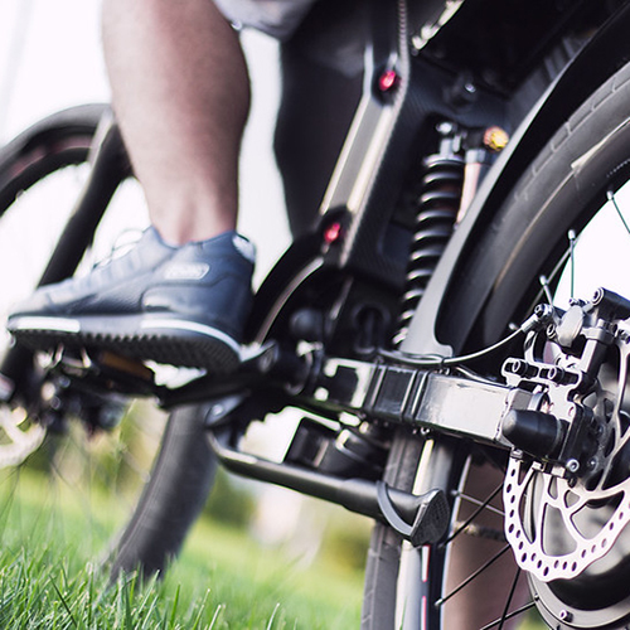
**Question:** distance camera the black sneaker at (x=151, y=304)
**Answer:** 138.6cm.

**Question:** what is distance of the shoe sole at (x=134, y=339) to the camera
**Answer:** 139.3cm.

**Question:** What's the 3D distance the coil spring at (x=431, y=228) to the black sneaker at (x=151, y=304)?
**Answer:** 30.1cm.

